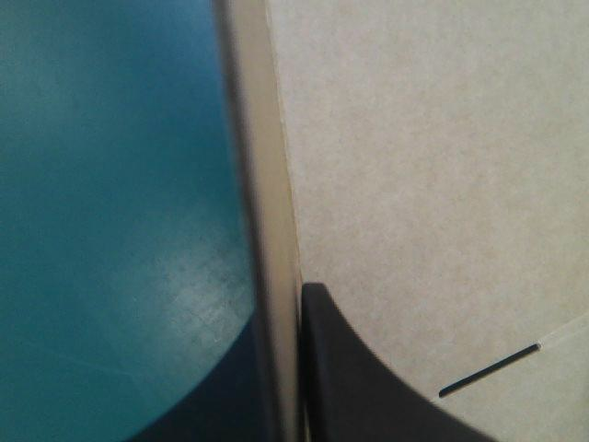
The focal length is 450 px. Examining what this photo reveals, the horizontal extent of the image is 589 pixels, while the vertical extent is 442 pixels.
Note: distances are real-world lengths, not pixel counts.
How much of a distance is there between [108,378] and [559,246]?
249 millimetres

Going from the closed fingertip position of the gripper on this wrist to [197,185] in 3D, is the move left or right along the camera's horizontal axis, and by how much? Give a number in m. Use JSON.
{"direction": "left", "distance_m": 0.050}

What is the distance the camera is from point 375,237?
0.233 m

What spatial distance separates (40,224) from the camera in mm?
243

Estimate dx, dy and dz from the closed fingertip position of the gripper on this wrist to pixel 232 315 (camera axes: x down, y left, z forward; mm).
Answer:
(32, 33, 125)

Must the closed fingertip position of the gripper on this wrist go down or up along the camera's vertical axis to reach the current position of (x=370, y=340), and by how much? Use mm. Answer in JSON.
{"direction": "down", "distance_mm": 44}

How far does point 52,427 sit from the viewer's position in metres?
0.266

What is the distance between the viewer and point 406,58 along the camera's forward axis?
0.215 m

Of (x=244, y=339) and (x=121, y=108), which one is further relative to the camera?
(x=121, y=108)

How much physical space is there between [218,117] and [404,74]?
92 millimetres

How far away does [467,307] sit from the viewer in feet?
0.778

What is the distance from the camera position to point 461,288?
0.235 m

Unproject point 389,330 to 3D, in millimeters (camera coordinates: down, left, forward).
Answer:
(70, -52, 242)

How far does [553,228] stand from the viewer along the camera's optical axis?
22.6 centimetres

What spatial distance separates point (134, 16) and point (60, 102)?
0.058 metres

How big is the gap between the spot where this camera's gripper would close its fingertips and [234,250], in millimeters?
123

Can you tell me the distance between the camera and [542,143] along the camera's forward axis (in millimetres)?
219

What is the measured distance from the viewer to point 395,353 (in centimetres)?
24.5

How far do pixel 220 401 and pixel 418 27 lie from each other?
0.634ft

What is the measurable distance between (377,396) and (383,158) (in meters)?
0.167

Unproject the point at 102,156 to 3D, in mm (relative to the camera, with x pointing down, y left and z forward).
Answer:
(-22, 97, 235)

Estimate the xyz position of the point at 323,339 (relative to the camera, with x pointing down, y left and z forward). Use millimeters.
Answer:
(27, -6, 87)

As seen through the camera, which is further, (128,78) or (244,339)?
(128,78)

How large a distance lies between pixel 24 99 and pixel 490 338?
0.268 meters
